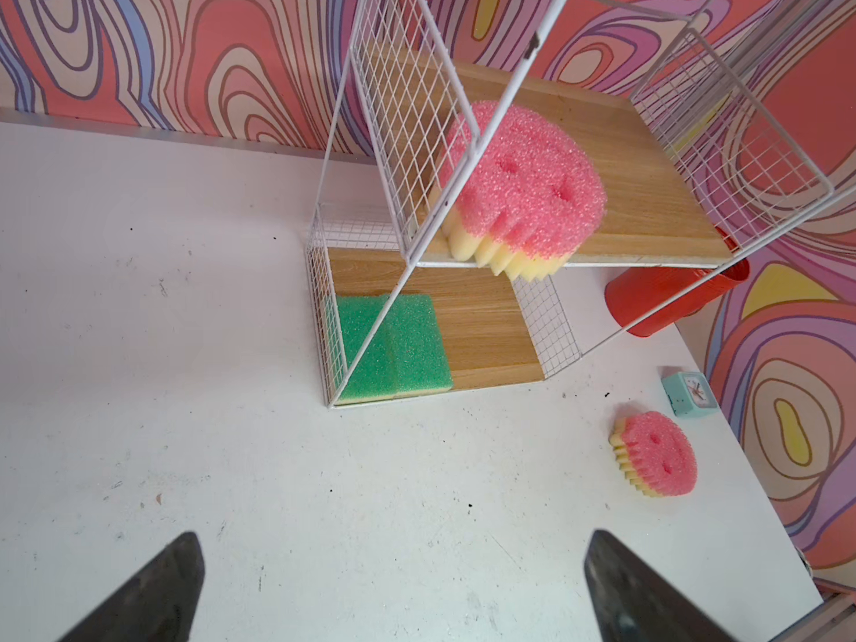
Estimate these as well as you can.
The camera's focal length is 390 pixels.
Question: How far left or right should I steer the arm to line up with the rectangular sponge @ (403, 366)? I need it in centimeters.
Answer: 1.3 centimeters right

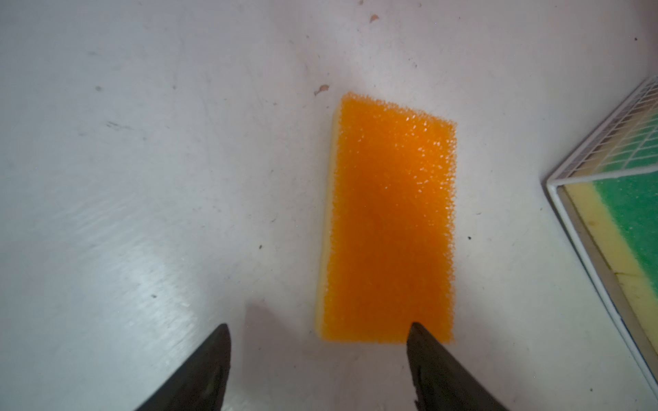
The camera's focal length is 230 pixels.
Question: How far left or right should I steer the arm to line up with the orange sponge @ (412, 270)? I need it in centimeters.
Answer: 5.2 centimeters right

